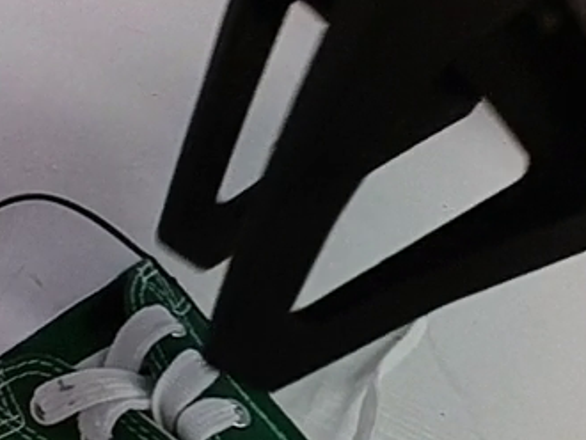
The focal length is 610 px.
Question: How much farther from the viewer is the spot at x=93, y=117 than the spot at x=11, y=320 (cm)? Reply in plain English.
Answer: The spot at x=93, y=117 is 11.5 cm farther back.

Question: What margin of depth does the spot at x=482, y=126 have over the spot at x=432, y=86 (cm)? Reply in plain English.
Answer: Something like 31.9 cm.

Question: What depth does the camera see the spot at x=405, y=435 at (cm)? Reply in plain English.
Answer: It's roughly 22.6 cm from the lens.

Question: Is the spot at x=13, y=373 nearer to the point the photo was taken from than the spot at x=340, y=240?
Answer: Yep.

